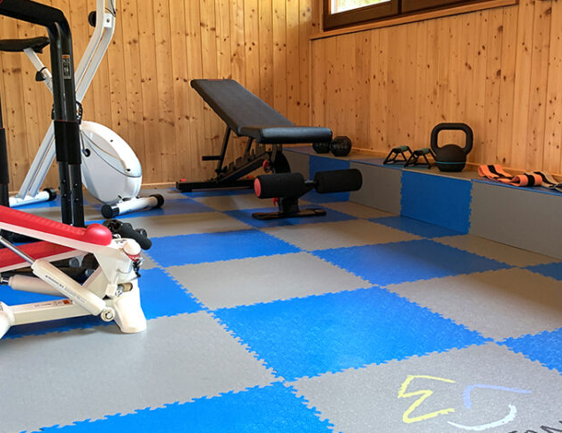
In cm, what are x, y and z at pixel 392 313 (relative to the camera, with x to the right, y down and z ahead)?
(44, 39, 251)

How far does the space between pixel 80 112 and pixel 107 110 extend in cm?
221

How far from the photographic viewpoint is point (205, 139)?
19.6 ft

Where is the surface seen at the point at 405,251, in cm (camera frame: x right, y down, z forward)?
(69, 20, 350)

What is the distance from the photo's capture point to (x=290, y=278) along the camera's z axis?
3035 mm

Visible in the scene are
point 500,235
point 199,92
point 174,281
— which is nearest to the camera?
point 174,281

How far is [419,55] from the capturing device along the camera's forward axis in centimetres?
475

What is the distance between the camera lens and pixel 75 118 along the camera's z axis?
297 centimetres

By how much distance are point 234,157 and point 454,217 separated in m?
2.64

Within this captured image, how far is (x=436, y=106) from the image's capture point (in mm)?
4611

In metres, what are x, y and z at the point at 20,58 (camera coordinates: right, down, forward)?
(-2.03, -1.23, 5.31)

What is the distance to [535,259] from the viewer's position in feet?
10.8

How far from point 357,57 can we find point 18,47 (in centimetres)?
270

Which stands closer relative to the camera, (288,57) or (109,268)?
(109,268)

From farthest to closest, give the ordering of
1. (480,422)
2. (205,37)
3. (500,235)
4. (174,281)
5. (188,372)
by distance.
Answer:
(205,37) > (500,235) > (174,281) > (188,372) > (480,422)

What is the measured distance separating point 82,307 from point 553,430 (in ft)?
5.35

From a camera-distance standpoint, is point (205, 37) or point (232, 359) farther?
point (205, 37)

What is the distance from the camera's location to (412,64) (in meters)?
4.84

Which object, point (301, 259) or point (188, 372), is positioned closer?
point (188, 372)

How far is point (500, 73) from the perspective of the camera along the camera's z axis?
13.1 ft

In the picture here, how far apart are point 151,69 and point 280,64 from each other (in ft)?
4.00

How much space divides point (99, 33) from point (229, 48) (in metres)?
2.24

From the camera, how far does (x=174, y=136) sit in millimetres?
5862
